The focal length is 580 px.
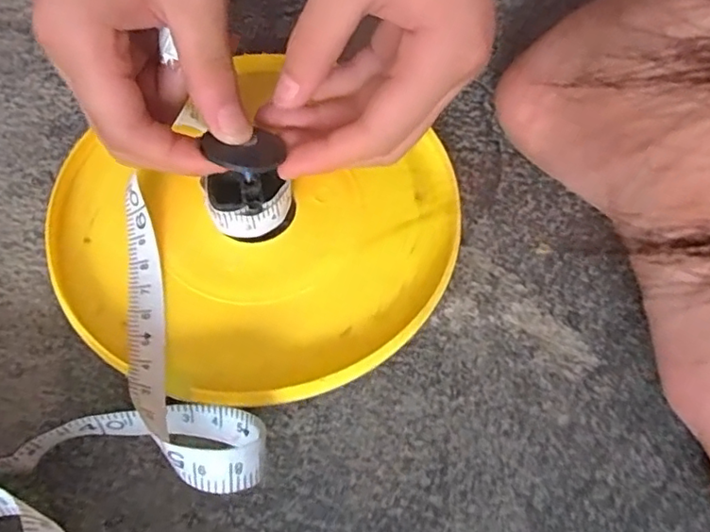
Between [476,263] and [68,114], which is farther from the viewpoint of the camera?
[68,114]

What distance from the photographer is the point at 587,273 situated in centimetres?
22.8

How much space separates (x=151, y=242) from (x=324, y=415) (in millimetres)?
87

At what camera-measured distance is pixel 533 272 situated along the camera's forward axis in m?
0.226

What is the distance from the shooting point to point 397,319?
201 millimetres

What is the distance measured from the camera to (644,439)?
20.0 cm

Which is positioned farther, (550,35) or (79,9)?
(550,35)

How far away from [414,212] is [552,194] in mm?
61

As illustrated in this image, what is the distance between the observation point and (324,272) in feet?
0.690

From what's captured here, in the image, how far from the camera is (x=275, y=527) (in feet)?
0.574

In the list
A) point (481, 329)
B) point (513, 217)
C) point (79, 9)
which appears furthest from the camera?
point (513, 217)

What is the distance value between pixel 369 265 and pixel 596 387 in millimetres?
88

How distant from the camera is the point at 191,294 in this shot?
7.95 inches

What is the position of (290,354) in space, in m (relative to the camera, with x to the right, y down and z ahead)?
(-0.021, 0.029, 0.191)

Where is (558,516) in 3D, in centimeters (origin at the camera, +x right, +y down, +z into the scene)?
(6.2, 7.7, 18.4)

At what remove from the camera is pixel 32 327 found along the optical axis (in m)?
0.201

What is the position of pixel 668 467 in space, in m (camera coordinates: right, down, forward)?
(0.100, 0.065, 0.195)

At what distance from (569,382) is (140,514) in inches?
5.80

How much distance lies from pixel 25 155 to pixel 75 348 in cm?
9.7

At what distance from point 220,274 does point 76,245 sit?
0.185 feet

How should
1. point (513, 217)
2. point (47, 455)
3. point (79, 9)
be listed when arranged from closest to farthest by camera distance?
point (79, 9)
point (47, 455)
point (513, 217)

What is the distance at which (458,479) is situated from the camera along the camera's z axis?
0.187m

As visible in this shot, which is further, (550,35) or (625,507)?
(550,35)
